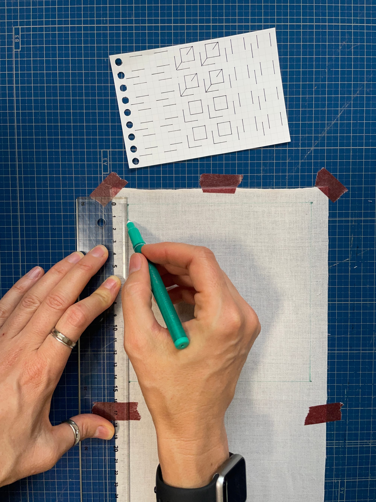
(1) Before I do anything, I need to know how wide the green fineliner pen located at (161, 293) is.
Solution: 0.9 cm.
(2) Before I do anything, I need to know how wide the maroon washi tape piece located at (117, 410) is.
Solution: 1.4 cm.
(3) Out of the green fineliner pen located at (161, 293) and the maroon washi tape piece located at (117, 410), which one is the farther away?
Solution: The maroon washi tape piece.
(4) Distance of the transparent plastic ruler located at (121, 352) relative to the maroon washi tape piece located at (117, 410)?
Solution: 4.9 cm.
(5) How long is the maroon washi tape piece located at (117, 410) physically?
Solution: 4.1 cm.
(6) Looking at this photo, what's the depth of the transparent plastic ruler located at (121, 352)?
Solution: 31.5 cm.
